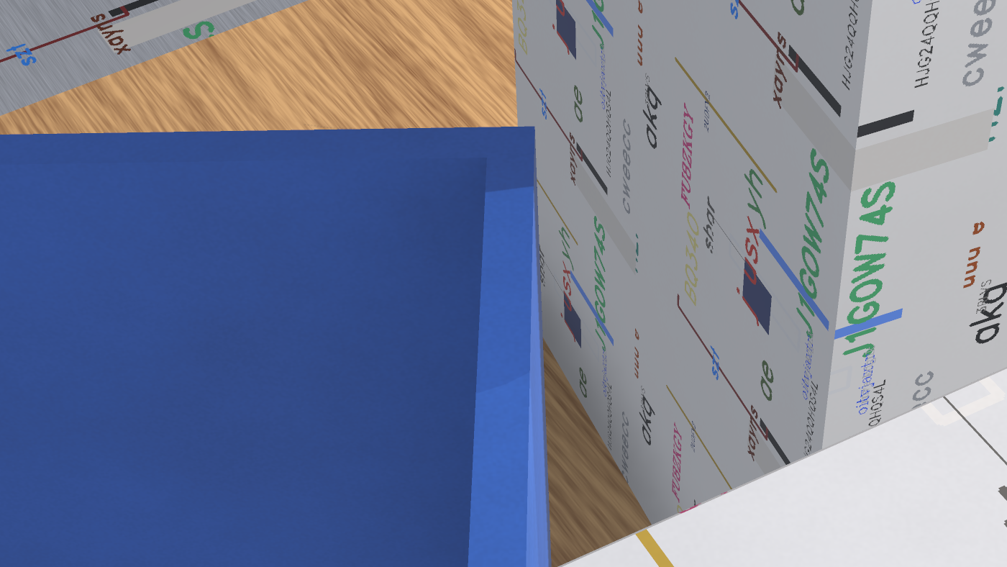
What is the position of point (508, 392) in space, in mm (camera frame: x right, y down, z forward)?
(1, 15, 261)

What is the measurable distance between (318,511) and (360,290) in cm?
5.8

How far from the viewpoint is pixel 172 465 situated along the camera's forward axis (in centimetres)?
34.7

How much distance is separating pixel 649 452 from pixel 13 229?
18.0 cm

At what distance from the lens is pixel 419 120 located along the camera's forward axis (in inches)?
22.37

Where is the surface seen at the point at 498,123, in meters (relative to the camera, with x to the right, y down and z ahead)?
(-0.002, -0.046, 0.566)

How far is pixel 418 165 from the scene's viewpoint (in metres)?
0.30

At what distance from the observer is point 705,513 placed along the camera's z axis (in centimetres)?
23.7

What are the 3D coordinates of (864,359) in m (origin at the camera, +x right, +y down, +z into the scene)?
(0.061, 0.013, 0.330)

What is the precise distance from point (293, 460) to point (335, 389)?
0.02 meters

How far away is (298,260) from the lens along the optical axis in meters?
0.31

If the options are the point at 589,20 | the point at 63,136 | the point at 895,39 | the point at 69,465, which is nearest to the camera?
the point at 895,39

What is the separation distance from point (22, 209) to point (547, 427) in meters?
0.20

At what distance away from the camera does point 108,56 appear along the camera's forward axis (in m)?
1.59

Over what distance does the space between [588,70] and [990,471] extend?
0.597 ft

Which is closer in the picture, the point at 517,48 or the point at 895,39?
the point at 895,39

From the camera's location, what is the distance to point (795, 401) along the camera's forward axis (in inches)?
13.69

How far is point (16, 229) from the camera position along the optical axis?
0.31 metres

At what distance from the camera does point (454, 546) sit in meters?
0.36

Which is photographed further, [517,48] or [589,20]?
[517,48]

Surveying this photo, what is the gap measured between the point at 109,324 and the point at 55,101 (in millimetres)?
274

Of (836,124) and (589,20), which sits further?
(589,20)

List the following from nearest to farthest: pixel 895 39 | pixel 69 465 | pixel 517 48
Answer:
pixel 895 39, pixel 69 465, pixel 517 48
